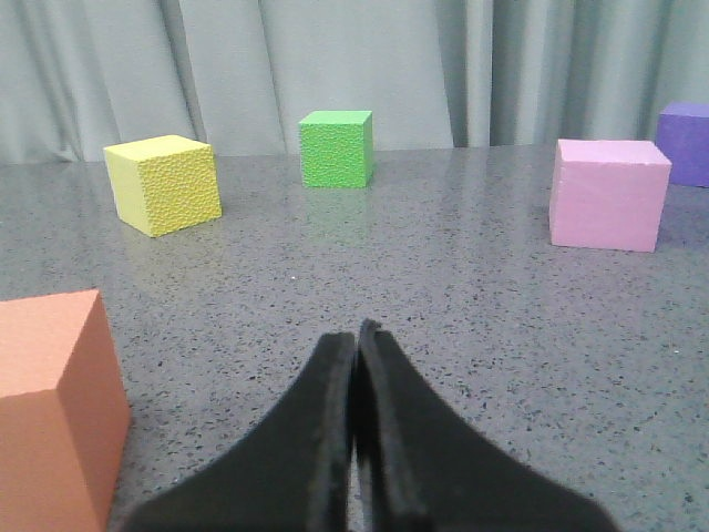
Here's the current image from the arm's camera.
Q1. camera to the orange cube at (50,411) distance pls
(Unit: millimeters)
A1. 154

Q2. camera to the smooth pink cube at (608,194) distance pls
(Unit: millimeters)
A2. 347

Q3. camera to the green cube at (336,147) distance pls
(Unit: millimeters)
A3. 492

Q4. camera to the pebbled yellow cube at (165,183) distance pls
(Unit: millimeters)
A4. 405

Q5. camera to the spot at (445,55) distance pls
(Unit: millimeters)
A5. 607

